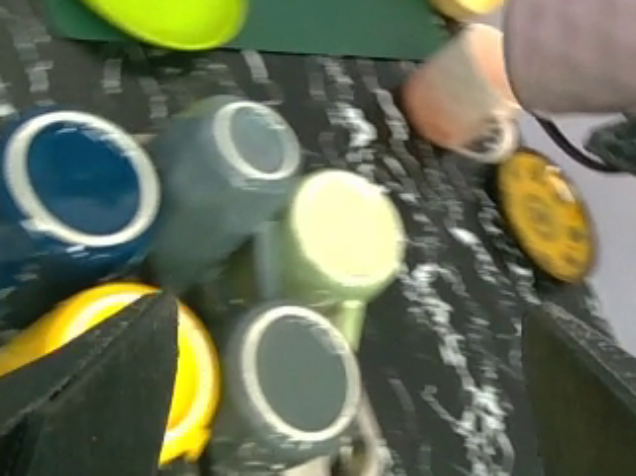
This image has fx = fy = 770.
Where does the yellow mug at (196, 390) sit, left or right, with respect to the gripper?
In the photo, the yellow mug at (196, 390) is found to the left of the gripper.
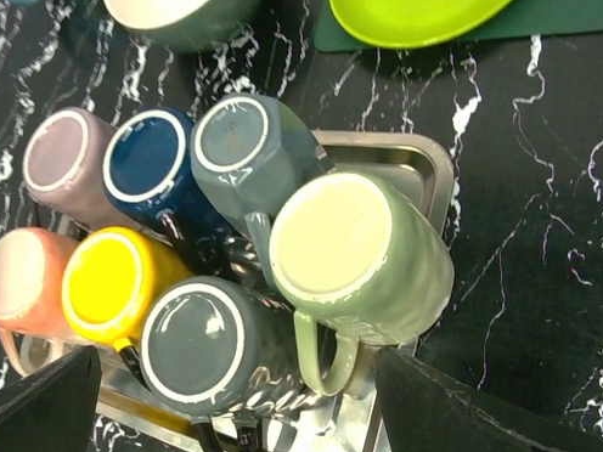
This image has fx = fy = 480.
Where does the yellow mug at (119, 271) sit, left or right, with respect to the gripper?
In the photo, the yellow mug at (119, 271) is found to the left of the gripper.
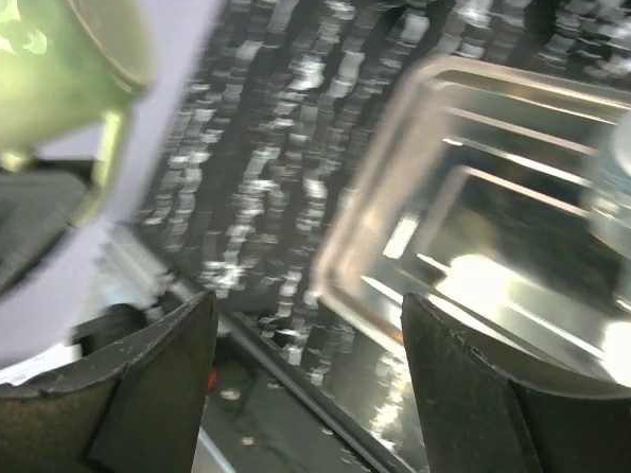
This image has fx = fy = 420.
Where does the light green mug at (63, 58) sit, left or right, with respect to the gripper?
In the photo, the light green mug at (63, 58) is found to the left of the gripper.
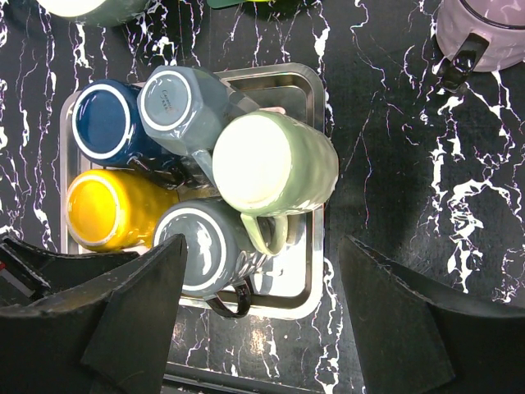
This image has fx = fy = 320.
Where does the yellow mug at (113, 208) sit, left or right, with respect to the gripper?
In the photo, the yellow mug at (113, 208) is found to the left of the gripper.
